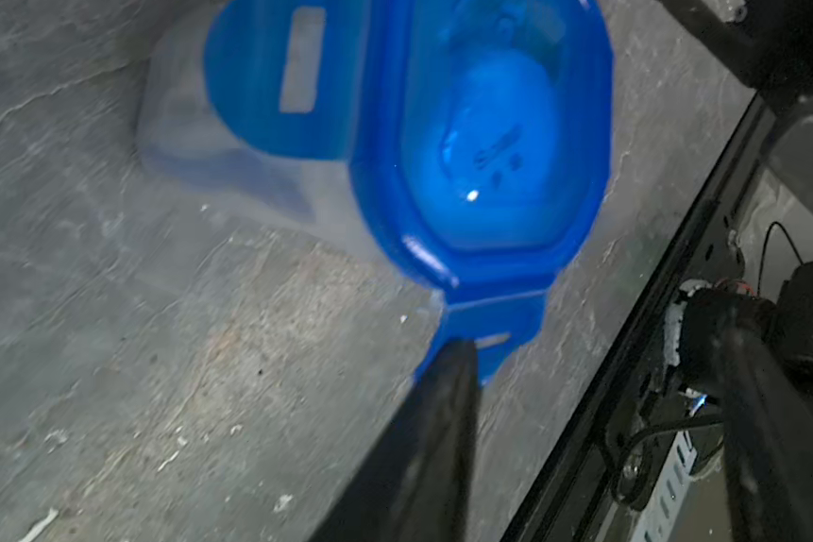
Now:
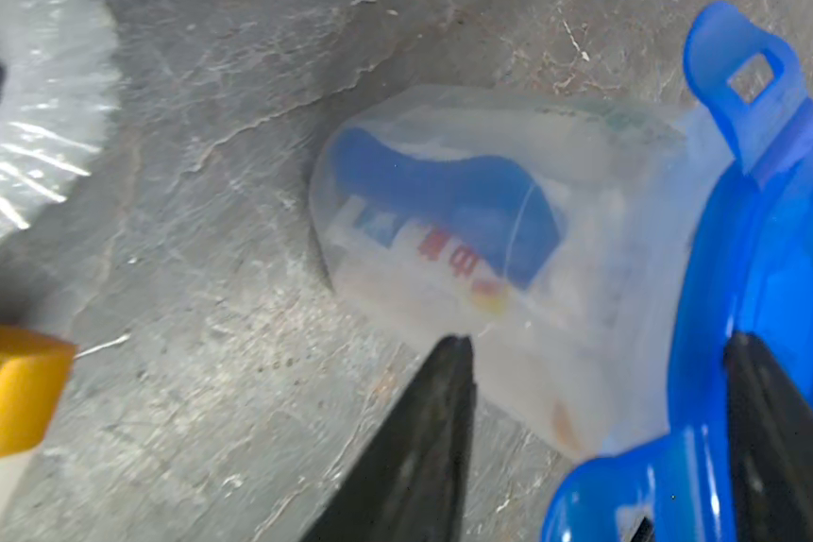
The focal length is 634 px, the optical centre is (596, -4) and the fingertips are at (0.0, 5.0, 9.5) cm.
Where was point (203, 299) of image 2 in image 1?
[6, 261]
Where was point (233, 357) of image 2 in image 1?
[45, 315]
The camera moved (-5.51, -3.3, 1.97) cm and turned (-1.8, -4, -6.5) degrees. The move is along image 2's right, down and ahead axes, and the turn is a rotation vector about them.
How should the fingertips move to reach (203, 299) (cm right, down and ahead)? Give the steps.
Same point in image 1: (6, 261)
Lens distortion: small
With the camera's turn undone = (6, 261) rotated by (1.8, 4, 6.5) degrees = (66, 162)
Parallax in x = 66 - 203 = -137 px
Pixels from centre = 66 - 596 = -530 px
Depth = (focal length * move right - pixels from centre * move ahead) / parallax = (634 * (-5.51) - (-530) * 1.97) / (-137) = (-3493.34 - (-1044.1)) / (-137) = -2449.24 / (-137) = 17.9 cm
Right of the camera: about -11.1 cm
Down from the camera: about 8.0 cm
From the fingertips = (right, down, depth) - fingertips = (-11.1, 8.0, 17.9) - (0.0, 5.0, 9.5) = (-11.1, 3.0, 8.4) cm
Would the fingertips close on that exact spot? no
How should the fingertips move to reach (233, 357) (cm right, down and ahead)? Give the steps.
Same point in image 1: (45, 315)
Lens distortion: small
With the camera's turn undone = (45, 315) rotated by (1.8, 4, 6.5) degrees = (96, 216)
Parallax in y = 216 - 357 = -141 px
Pixels from centre = 216 - (-4) = 220 px
Depth = (focal length * move down - pixels from centre * move ahead) / parallax = (634 * (-3.3) - 220 * 1.97) / (-141) = (-2092.2 - 433.4) / (-141) = -2525.6 / (-141) = 17.9 cm
Right of the camera: about -10.3 cm
Down from the camera: about 9.6 cm
From the fingertips = (right, down, depth) - fingertips = (-10.3, 9.6, 17.9) - (0.0, 5.0, 9.5) = (-10.3, 4.6, 8.4) cm
Would the fingertips close on that exact spot? no
